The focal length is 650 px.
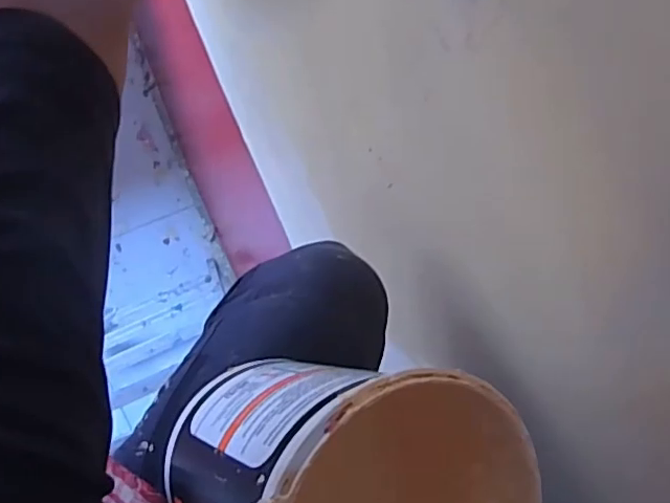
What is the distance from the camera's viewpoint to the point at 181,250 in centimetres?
240.7

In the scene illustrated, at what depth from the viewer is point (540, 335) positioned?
46.6 centimetres

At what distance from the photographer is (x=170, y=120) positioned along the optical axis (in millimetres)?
2496

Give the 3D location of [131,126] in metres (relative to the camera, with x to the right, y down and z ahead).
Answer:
(-0.848, -0.498, 2.543)

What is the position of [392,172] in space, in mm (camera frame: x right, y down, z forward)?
(54, -74, 602)

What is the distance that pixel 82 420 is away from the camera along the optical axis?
0.645 ft

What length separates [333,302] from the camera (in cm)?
53.1

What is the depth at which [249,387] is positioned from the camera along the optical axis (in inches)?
15.92

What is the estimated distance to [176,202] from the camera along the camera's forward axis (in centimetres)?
241.6

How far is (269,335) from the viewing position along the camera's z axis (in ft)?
1.66

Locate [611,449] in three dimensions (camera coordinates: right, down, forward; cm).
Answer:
(19.7, 15.2, 42.6)

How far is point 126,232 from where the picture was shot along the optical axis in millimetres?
2431
